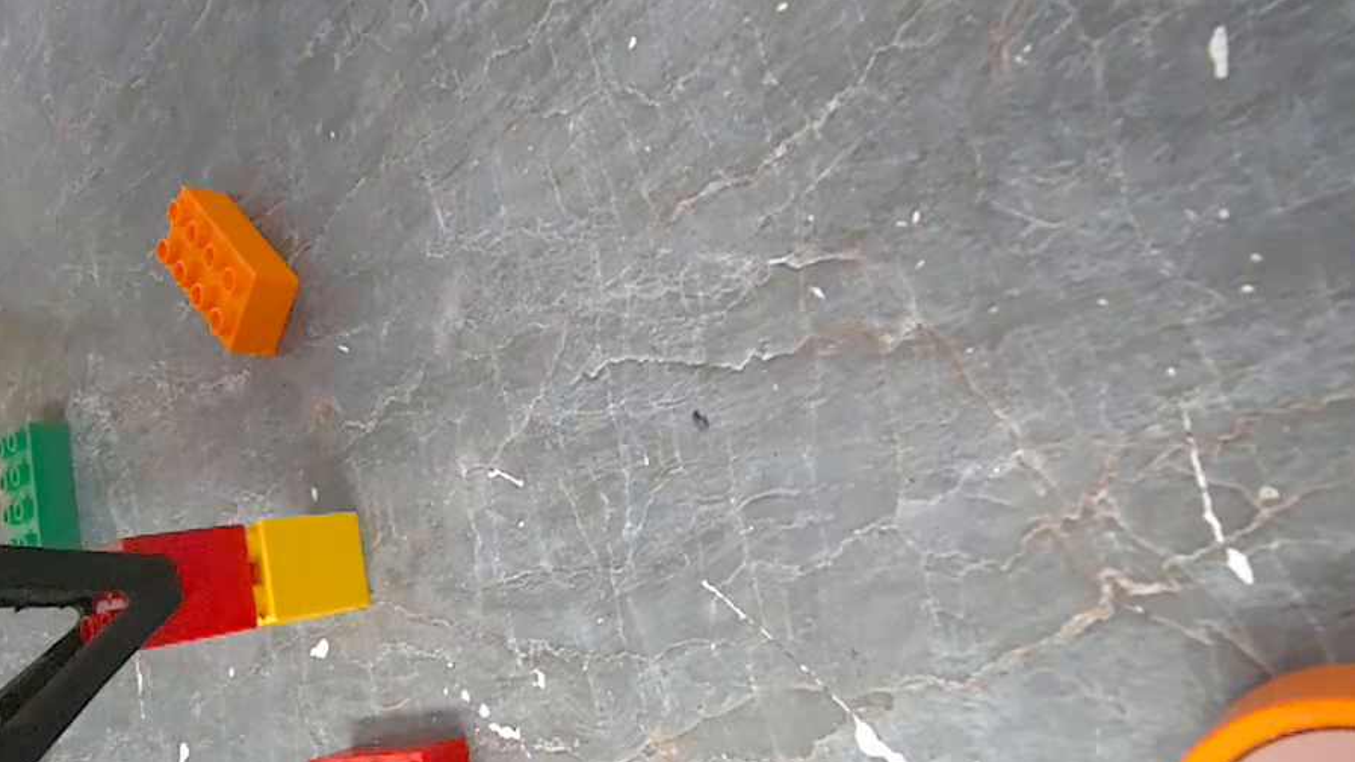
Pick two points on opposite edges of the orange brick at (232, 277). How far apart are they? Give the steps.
Real size ≈ 6.7 cm
Opposite edges: (171, 206), (281, 334)
Size in the image = √((281 − 171)² + (334 − 206)²) = 169 px
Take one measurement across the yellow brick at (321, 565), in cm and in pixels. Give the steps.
Real size ≈ 3.7 cm
Opposite edges: (252, 575), (363, 560)
Size in the image = √((363 − 252)² + (575 − 560)²) = 112 px
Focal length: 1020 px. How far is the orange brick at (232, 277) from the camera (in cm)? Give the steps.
Depth = focal length × real size ÷ size in the image = 1020 × 6.7 ÷ 169 = 40.4 cm
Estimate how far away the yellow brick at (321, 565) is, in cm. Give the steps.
Depth = focal length × real size ÷ size in the image = 1020 × 3.7 ÷ 112 = 33.7 cm
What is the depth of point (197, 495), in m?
0.429
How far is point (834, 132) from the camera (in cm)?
24.0
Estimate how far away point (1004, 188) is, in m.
0.215
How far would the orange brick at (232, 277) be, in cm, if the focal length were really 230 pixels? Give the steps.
Depth = focal length × real size ÷ size in the image = 230 × 6.7 ÷ 169 = 9.1 cm
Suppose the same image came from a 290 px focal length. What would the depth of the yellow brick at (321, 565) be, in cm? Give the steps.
Depth = focal length × real size ÷ size in the image = 290 × 3.7 ÷ 112 = 9.6 cm
